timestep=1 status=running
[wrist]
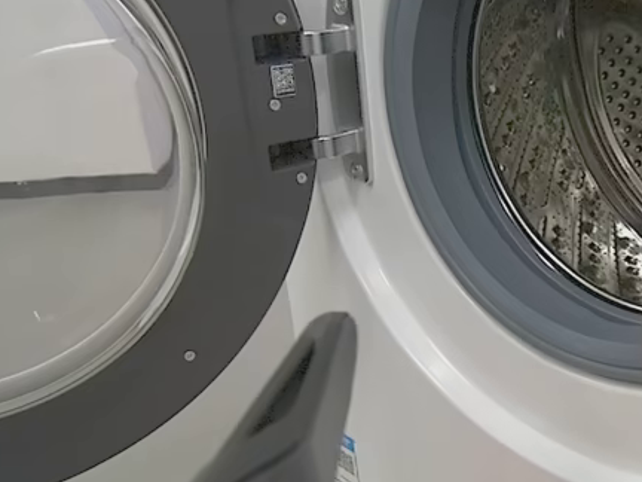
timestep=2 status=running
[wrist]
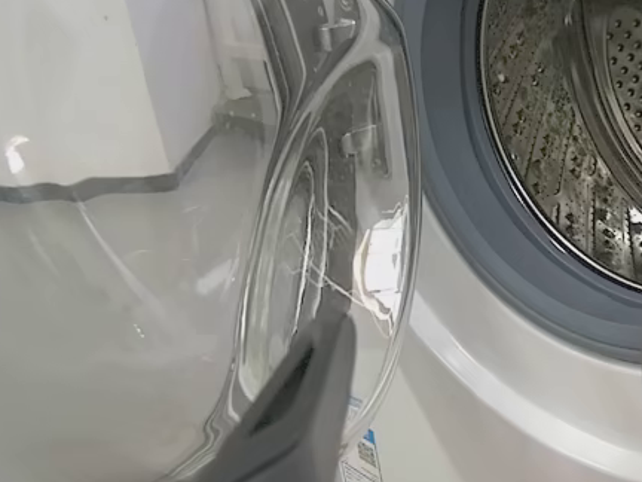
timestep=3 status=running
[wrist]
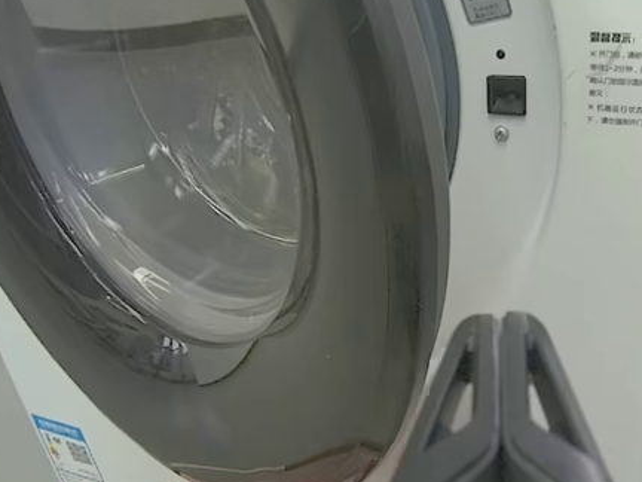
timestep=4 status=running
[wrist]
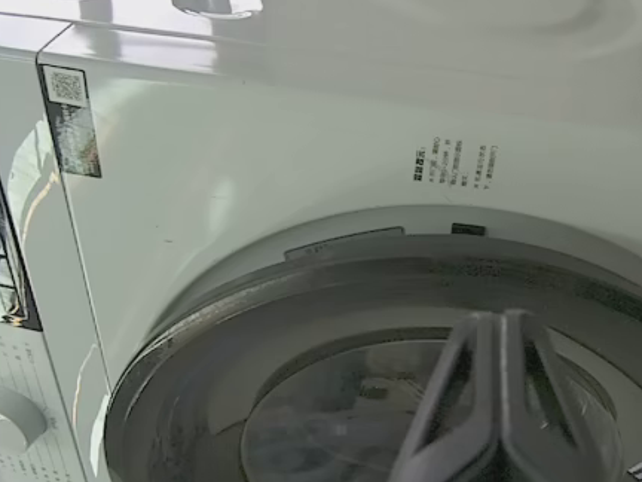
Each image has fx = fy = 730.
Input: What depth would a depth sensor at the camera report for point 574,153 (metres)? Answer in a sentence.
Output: The camera is separated from point 574,153 by 0.389 metres.
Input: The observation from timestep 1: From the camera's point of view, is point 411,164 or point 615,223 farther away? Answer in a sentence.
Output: For point 615,223 versus point 411,164, the deeper object is point 615,223.
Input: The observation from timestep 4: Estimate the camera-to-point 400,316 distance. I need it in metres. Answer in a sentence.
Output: From the lens, point 400,316 is about 0.443 metres away.
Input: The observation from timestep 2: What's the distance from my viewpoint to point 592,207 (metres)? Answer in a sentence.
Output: In camera coordinates, point 592,207 has a depth of 0.697 metres.
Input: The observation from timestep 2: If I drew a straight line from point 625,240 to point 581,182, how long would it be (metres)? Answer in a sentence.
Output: Going straight from point 625,240 to point 581,182 covers 0.074 metres.
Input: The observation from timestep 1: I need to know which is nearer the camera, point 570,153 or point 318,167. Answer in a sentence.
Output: Between point 570,153 and point 318,167, the one more in the foreground is point 318,167.
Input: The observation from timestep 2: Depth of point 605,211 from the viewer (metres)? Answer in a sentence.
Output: Point 605,211 appears at a camera distance of 0.699 metres.
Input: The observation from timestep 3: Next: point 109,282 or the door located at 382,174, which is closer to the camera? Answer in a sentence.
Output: Between point 109,282 and the door located at 382,174, the one closer to the camera is the door located at 382,174.
